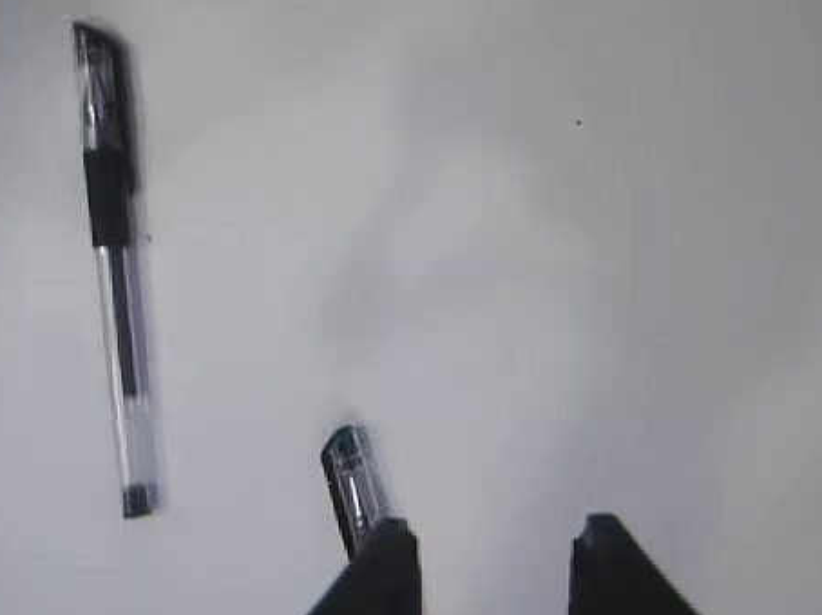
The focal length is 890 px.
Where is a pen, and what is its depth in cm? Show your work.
Location: (104, 84)
Opposite edges: (98, 29), (138, 516)
Size in pixels = √((138 - 98)² + (516 - 29)²) = 489 px
Physical size ≈ 14.6 cm
Depth = focal length · physical size / size in pixels = 890 · 14.6 / 489 = 26.6 cm
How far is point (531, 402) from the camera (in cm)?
26.3
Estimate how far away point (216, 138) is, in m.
0.27
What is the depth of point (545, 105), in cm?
25.9
